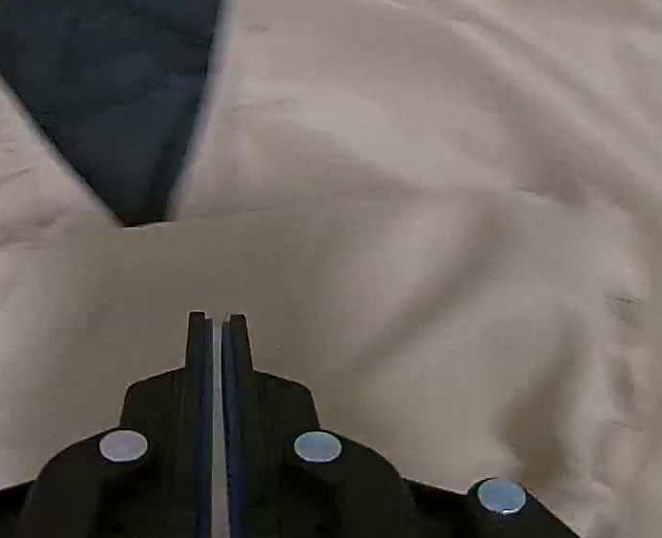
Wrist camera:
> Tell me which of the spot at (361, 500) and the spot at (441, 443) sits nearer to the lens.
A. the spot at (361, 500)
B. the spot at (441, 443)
A
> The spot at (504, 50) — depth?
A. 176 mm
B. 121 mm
A
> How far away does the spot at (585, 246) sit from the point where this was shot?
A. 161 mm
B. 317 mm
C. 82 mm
A
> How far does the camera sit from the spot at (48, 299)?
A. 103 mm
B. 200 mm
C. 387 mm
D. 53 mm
B
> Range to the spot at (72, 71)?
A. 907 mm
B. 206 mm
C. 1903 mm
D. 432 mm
B
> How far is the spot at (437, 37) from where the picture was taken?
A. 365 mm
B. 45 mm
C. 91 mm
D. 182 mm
D
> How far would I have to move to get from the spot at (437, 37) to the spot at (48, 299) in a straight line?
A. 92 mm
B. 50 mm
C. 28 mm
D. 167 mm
D
